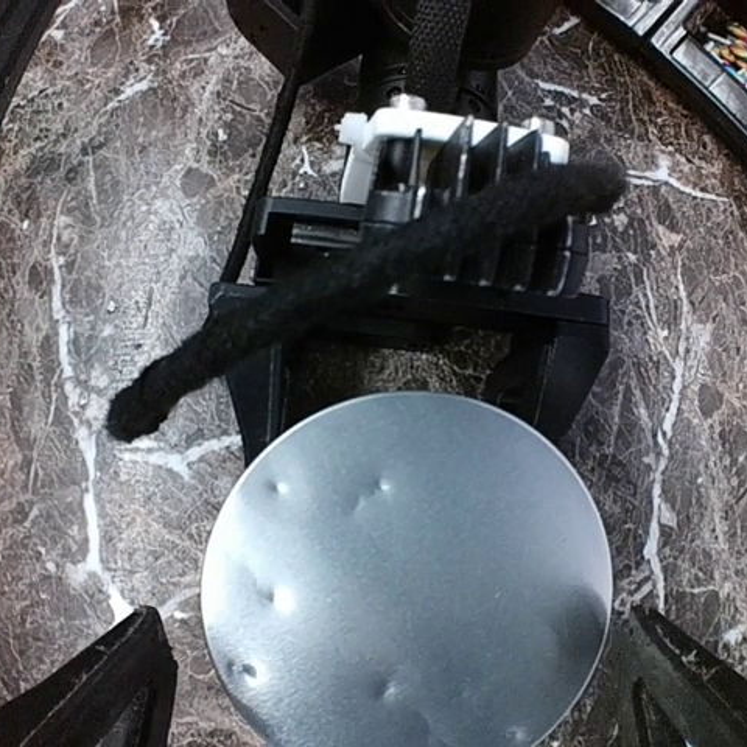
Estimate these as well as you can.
**Determine the left-right offset of the metal lid from the fingertips. Use a full sentence.**
In the left-right direction, the metal lid is displaced from the claw by 0.003 meters to the right.

**Need to know: does aligning with the black three-compartment tray at [739, 123] require a leftward move of the jaws? Yes or no?**
no

**Along the approach axis, how far is the black three-compartment tray at [739, 123] ahead of the jaws? Use a full sentence.**
Depth-wise, along the approach, the black three-compartment tray at [739, 123] lies in front of the fingers by 0.207 meters.

**How far does the TCP still need to travel forward to reach the level of the metal lid? Use a full sentence.**
The approach-axis offset between the TCP and the metal lid is 0.008 meters.

